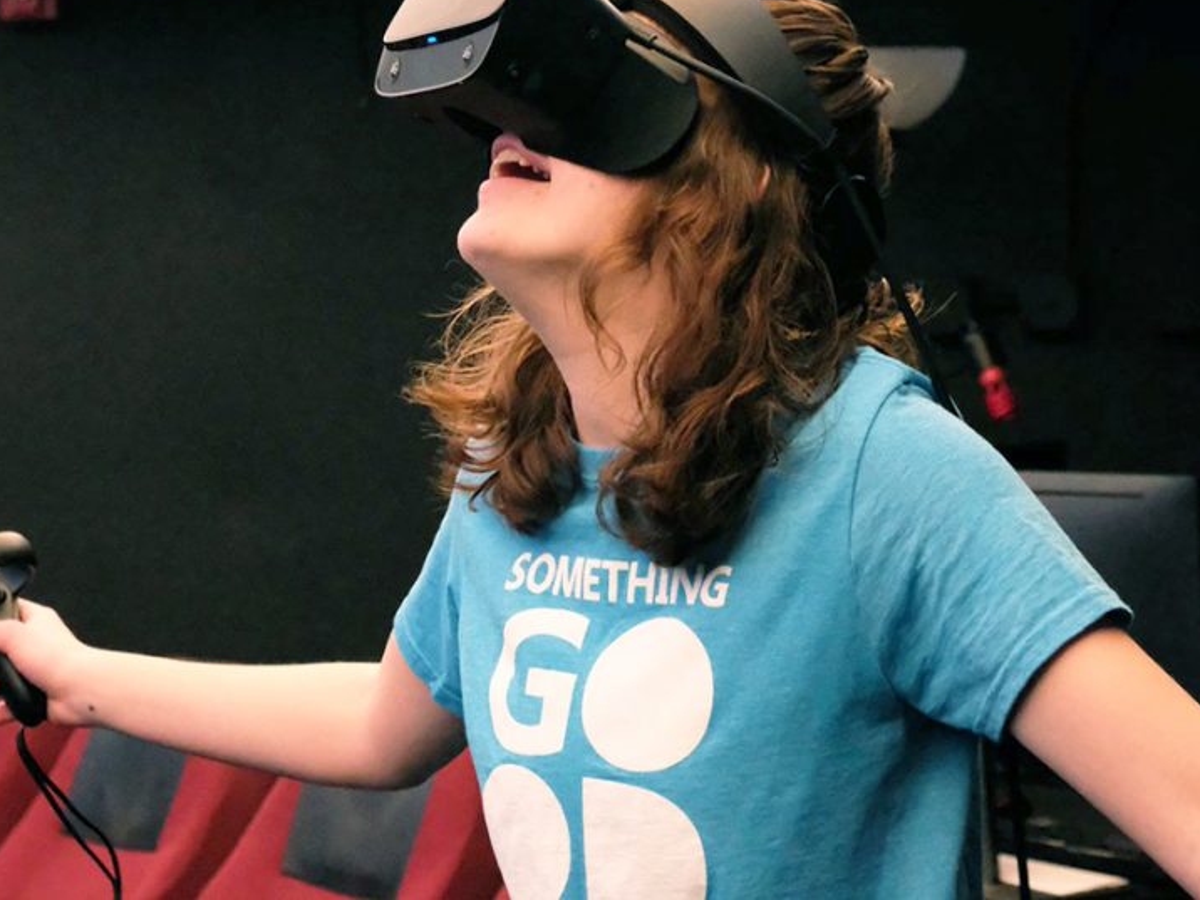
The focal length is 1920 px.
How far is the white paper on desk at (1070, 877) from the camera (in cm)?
217.8
